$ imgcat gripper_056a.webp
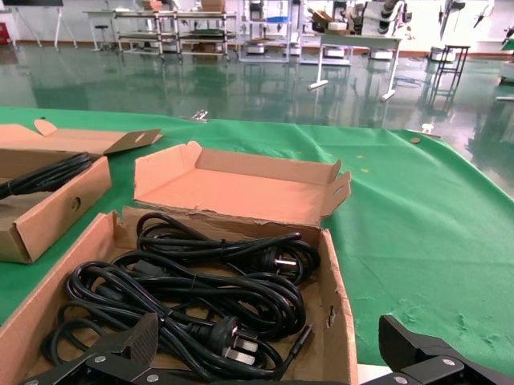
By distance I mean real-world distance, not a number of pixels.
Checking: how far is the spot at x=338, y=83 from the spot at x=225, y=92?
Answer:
130 centimetres
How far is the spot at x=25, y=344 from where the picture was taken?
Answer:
24 centimetres
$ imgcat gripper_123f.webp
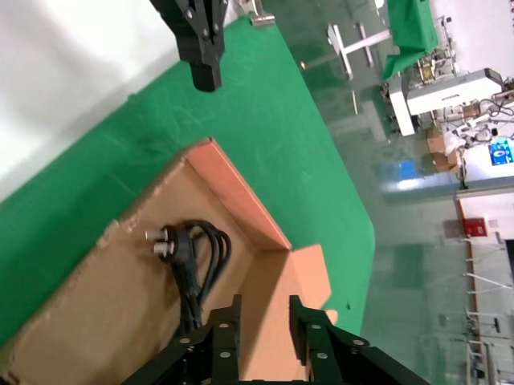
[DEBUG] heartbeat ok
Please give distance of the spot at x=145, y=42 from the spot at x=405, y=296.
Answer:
341 centimetres
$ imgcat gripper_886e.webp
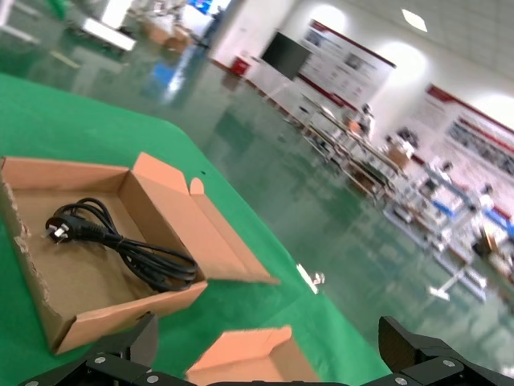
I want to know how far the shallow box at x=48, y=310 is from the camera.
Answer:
29 centimetres
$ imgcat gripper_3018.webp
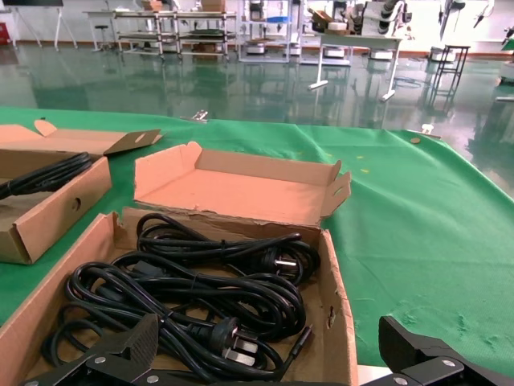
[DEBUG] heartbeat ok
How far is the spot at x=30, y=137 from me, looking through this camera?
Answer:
62 centimetres
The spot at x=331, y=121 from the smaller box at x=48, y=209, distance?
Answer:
256 centimetres
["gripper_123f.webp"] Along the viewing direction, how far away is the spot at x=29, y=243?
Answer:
23 centimetres
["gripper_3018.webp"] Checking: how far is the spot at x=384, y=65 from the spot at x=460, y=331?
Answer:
464 centimetres
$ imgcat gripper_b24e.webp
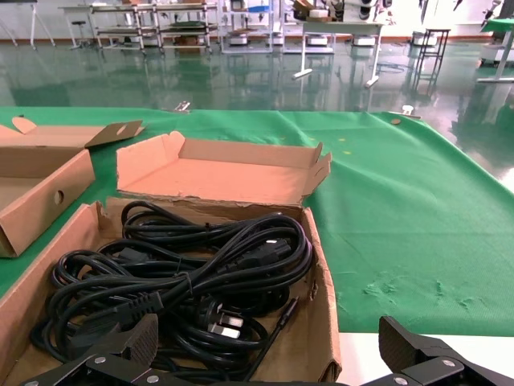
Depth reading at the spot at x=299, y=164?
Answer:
50 centimetres
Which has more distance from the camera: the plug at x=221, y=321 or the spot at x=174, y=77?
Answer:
The spot at x=174, y=77
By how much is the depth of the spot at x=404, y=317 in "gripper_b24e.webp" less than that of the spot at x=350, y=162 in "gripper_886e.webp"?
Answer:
498 centimetres
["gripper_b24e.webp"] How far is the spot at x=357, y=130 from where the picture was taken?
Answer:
62 centimetres
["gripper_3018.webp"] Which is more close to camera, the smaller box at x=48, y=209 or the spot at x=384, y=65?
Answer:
The smaller box at x=48, y=209
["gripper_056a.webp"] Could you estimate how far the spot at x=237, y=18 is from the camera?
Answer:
452 centimetres
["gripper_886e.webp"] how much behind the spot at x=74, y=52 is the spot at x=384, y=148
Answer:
181 centimetres
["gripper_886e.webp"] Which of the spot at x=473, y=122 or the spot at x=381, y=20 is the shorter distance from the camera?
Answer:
The spot at x=473, y=122
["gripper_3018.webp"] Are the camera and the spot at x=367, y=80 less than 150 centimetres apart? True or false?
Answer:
False
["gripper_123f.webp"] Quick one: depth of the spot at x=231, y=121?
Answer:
43 centimetres
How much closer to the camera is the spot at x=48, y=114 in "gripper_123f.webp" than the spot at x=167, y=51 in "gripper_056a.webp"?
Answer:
477 centimetres
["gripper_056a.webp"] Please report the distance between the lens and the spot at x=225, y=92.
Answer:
335 centimetres
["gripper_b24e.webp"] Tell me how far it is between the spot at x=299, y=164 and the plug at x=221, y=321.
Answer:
30 centimetres
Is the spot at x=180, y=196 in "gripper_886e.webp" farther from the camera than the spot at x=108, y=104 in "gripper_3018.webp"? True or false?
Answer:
False
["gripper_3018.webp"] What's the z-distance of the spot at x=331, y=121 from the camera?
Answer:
268 centimetres
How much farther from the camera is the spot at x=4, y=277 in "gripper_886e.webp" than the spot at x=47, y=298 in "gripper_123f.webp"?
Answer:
9 centimetres
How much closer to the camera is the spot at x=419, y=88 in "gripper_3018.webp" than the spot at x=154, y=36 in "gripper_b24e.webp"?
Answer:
139 centimetres
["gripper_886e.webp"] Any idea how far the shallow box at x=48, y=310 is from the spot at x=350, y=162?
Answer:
530 centimetres
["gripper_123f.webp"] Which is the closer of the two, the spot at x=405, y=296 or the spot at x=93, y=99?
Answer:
The spot at x=93, y=99
